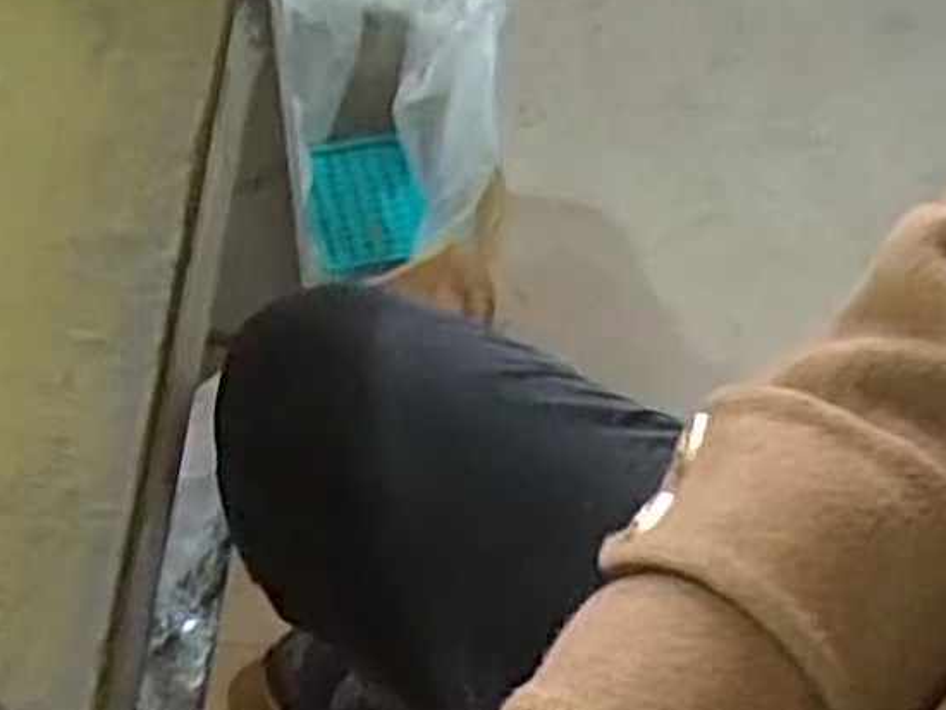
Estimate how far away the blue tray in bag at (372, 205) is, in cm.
108.9
